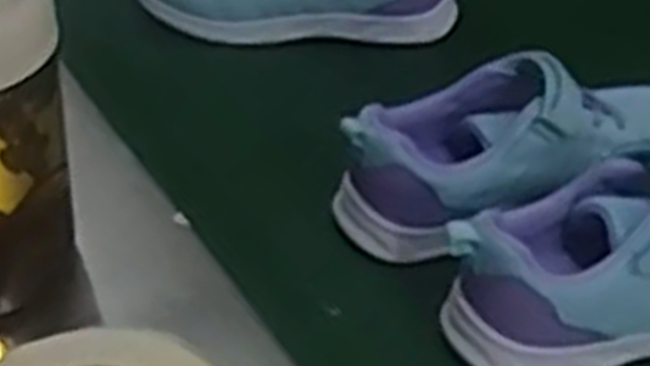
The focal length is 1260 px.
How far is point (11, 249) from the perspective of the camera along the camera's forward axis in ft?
2.008

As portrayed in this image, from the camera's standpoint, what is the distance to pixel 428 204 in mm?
662

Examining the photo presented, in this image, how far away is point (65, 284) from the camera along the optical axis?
23.91 inches

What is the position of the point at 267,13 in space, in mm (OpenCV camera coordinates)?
(-39, -114, 837)

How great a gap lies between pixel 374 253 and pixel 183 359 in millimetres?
173

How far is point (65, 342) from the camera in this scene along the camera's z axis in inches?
20.99

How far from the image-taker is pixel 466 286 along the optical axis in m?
0.608

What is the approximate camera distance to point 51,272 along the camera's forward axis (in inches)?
23.97

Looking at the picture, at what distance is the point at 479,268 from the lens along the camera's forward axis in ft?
1.937

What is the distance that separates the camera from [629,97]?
2.338 feet

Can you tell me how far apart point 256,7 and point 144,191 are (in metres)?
0.195

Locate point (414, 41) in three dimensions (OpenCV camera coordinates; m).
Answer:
(0.061, -0.096, 0.848)

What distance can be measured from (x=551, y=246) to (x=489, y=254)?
0.063m

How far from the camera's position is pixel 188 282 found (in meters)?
0.646

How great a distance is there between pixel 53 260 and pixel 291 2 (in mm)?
294

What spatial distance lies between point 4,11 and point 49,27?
2.8 centimetres

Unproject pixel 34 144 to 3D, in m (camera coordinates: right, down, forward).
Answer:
(-0.129, -0.017, 0.556)

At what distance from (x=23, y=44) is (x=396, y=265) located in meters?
0.242
